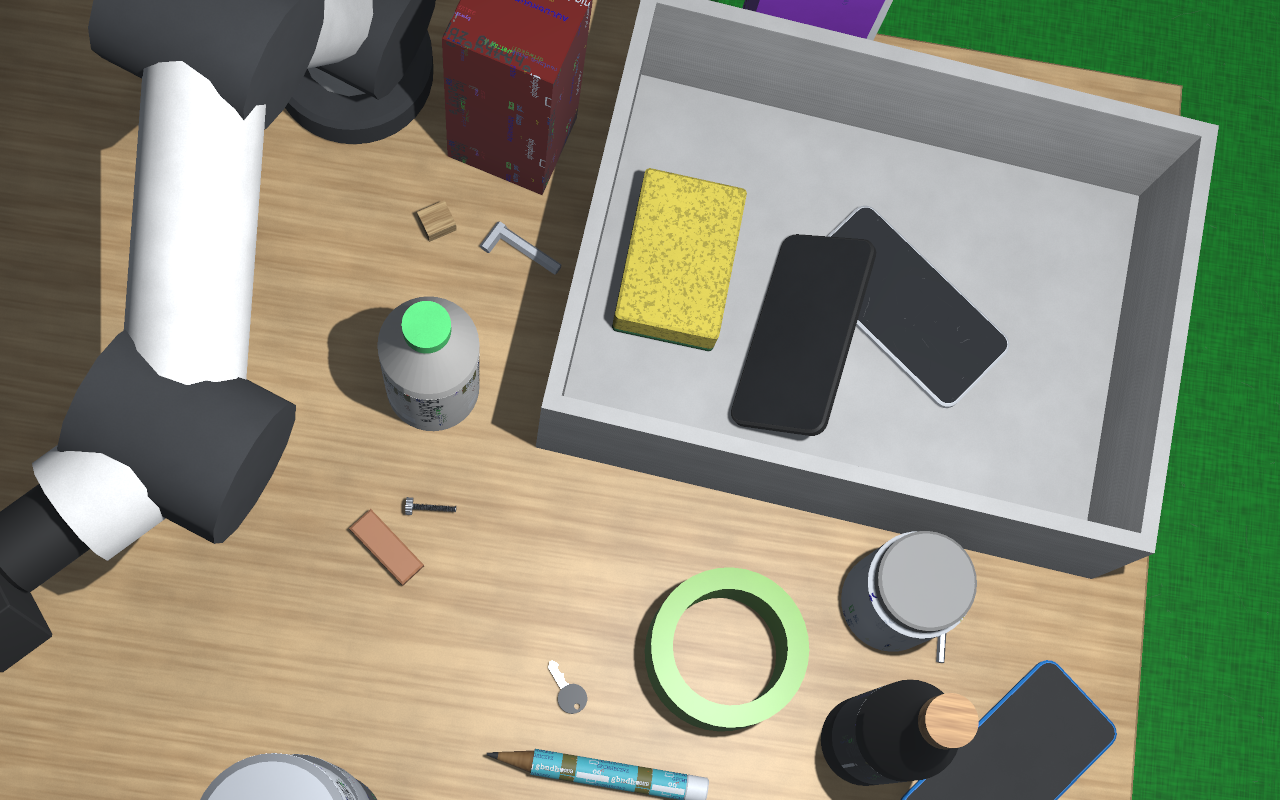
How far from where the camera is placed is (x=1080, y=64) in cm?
218.4

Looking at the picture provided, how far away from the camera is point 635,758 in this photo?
1186mm

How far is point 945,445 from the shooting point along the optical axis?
49.33 inches

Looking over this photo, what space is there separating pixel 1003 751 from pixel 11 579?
25.66 inches

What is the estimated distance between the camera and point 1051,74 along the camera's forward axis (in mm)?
1332

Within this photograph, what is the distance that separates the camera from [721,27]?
1200 mm

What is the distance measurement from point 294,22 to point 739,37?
14.44 inches

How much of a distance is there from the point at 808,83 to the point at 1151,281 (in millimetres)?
276

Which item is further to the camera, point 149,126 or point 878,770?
point 878,770

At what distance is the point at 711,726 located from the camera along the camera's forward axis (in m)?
1.160

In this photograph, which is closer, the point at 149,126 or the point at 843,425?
the point at 149,126

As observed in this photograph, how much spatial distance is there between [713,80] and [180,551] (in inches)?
19.69

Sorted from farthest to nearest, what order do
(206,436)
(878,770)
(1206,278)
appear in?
(1206,278) → (878,770) → (206,436)

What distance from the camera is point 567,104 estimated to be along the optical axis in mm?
1199

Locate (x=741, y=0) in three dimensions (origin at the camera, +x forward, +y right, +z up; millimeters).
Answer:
(2165, 124, 488)

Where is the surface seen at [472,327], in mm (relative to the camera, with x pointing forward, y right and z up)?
(1130, -107, 46)

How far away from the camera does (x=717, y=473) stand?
1.183m
